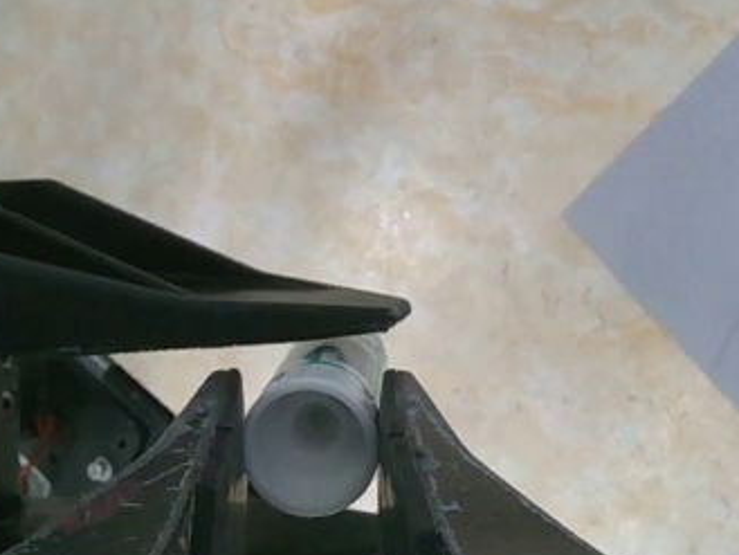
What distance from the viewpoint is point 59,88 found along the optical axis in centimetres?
58.5

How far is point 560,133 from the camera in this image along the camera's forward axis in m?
0.431

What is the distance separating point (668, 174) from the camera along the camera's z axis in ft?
1.338

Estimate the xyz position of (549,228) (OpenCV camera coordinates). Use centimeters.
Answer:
(7.9, -2.2, 43.4)

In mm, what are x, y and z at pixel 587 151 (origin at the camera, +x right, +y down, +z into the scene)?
(95, -55, 425)

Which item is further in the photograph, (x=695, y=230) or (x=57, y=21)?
(x=57, y=21)

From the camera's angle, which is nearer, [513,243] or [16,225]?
[16,225]

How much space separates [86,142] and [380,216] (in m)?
0.206

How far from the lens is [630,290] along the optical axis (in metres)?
0.416

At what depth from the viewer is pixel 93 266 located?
160mm

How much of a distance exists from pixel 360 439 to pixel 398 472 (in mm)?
11

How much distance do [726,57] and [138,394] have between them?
1.170 feet

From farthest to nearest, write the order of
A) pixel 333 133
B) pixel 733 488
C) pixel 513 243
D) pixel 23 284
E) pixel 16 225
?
pixel 333 133 → pixel 513 243 → pixel 733 488 → pixel 16 225 → pixel 23 284

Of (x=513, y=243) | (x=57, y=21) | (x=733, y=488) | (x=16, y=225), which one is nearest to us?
(x=16, y=225)

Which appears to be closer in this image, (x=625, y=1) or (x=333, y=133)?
(x=625, y=1)

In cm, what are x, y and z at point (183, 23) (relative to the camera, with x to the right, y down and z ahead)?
(-10.4, -14.2, 53.6)

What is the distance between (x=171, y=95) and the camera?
54.2 centimetres

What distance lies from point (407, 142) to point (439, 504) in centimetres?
38.6

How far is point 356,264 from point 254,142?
3.51 inches

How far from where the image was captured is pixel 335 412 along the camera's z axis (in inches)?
4.92

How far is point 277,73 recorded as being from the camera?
506mm

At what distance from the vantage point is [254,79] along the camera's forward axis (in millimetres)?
512

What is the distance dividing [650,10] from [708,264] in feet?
0.360
